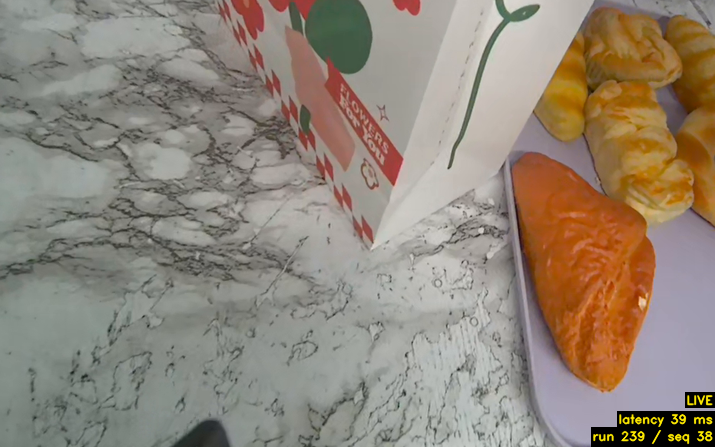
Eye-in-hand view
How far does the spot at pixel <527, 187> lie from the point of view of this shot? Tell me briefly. About 0.326 metres.
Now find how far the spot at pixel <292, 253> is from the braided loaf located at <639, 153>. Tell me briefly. About 0.242 metres, straight-line.
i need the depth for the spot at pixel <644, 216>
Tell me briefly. Around 0.332 metres.
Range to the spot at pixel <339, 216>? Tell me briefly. I'd say 0.331 metres.
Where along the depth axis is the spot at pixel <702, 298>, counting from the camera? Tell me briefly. I'd estimate 0.334 metres.
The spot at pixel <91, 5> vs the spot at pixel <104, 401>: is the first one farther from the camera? yes
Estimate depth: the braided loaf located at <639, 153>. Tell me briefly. About 0.332 metres.
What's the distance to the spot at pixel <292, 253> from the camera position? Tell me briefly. It's about 0.318 metres away.
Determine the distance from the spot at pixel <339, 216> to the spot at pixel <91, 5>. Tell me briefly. It's about 0.213 metres.
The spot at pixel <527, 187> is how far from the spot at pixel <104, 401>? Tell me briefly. About 0.245 metres, straight-line.
